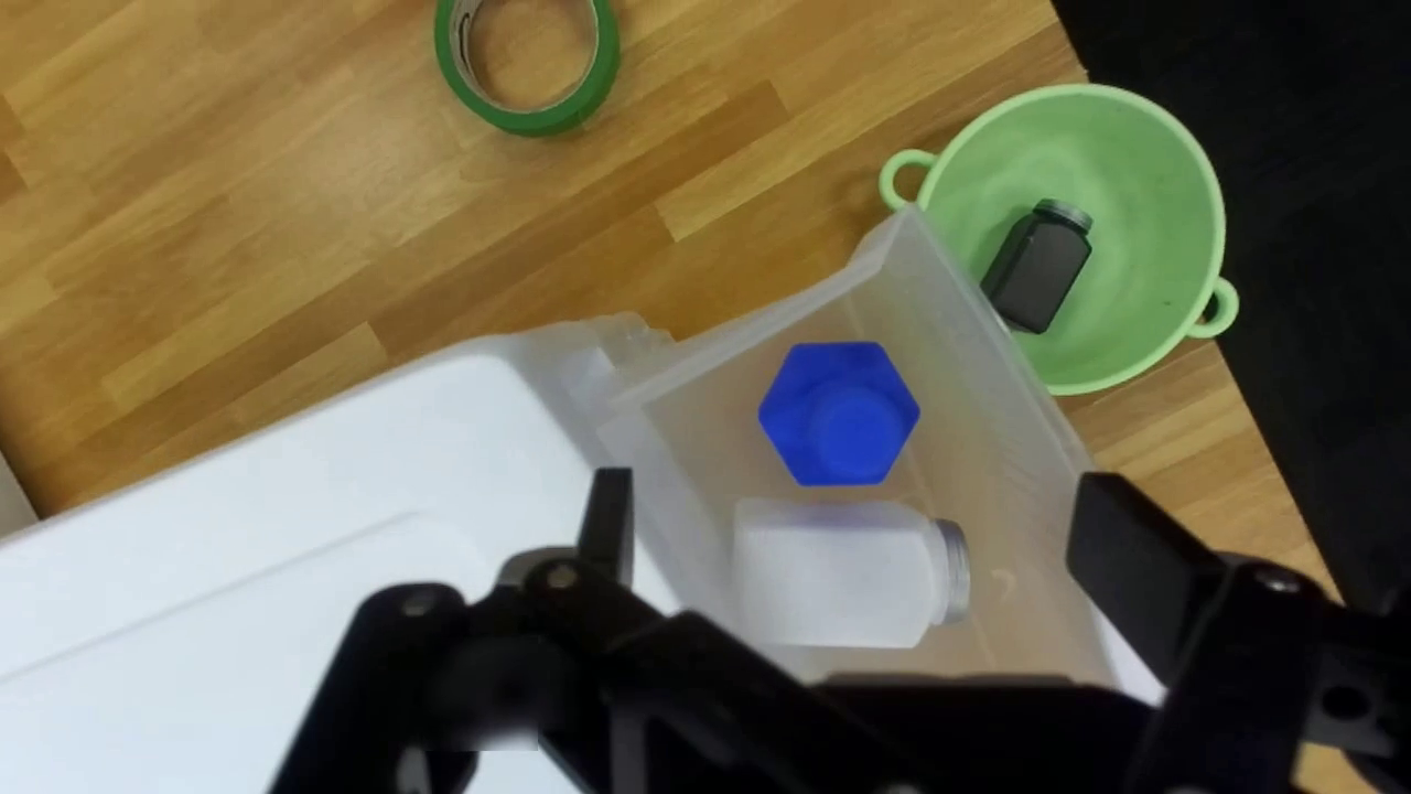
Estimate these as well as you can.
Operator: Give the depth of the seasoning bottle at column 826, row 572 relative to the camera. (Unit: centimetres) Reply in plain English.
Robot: The z-distance from the camera to the seasoning bottle at column 826, row 572 is 22.7 cm.
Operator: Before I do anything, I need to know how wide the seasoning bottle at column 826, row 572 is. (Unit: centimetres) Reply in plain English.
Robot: Width-wise, the seasoning bottle at column 826, row 572 comes in at 4.1 cm.
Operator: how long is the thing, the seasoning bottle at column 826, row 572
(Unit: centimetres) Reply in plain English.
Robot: In real life, the seasoning bottle at column 826, row 572 is about 6.7 cm long.
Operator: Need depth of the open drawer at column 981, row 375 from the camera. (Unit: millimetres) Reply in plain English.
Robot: Seen from the camera, the open drawer at column 981, row 375 lies at a depth of 207 mm.
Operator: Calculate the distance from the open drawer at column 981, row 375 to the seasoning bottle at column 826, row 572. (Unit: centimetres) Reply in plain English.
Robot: From the open drawer at column 981, row 375 to the seasoning bottle at column 826, row 572 it is 6.9 cm.
